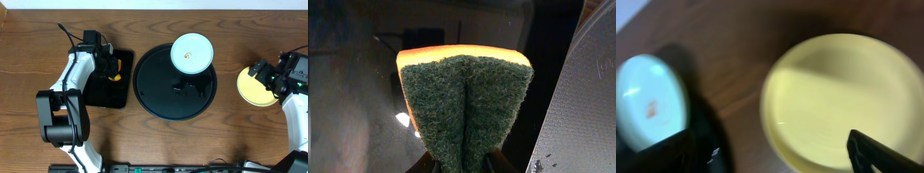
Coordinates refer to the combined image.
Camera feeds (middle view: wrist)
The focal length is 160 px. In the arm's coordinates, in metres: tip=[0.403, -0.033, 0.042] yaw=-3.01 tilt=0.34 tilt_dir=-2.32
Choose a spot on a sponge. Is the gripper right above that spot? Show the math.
Sponge: at (464, 106)
Where the gripper would land: (461, 142)
Gap right in the image ≈ -0.004 m
Gap up in the image ≈ 0.031 m
Image right, in the arm's axes = (cos(yaw), sin(yaw)) = (cos(-3.01), sin(-3.01)) = (-0.991, -0.131)
Image up, in the arm's axes = (-sin(yaw), cos(yaw)) = (0.131, -0.991)
Move = gap right × image right + gap up × image up = -0.004 × (-0.991, -0.131) + 0.031 × (0.131, -0.991) = (0.008, -0.030) m
Goal = tip + move = (0.403, -0.033) + (0.008, -0.030) = (0.411, -0.063) m
Distance to move = √(0.008² + (-0.030)²) = 0.031 m
Lined up (within 0.02 m)? 0.031 ≥ 0.02, so no
